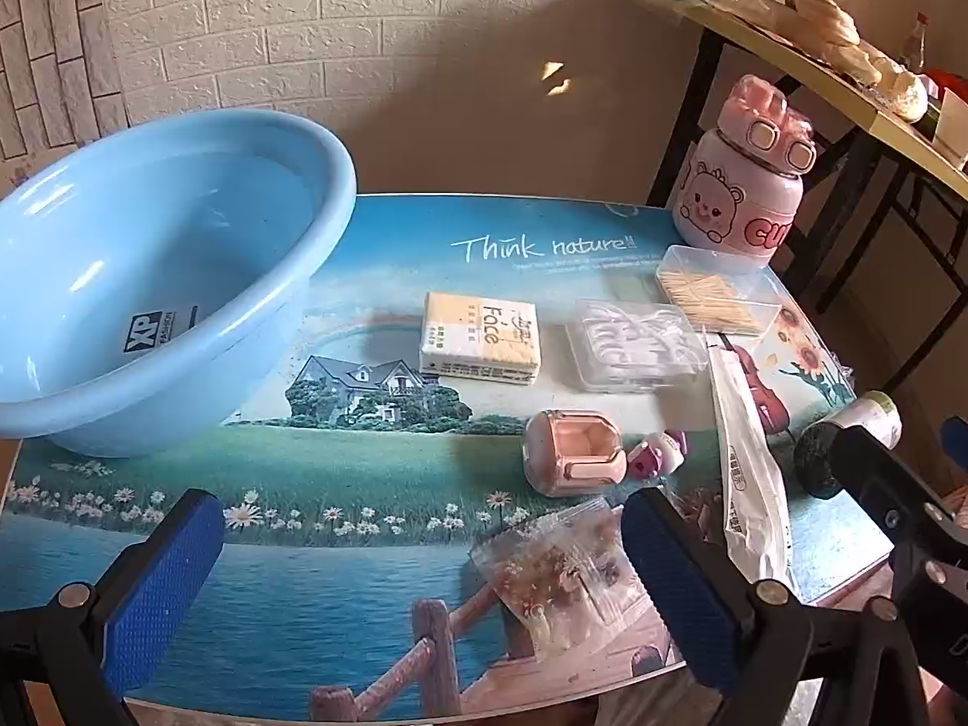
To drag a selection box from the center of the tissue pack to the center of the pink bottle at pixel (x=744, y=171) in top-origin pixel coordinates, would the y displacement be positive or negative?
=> negative
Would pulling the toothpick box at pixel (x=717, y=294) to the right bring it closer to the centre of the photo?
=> no
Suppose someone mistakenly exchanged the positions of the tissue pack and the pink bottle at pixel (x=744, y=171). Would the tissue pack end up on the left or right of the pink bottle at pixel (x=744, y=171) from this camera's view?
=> right
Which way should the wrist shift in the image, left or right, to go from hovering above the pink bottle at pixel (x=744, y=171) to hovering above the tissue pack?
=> left
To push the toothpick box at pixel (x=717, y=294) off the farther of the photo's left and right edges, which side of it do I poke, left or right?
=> right
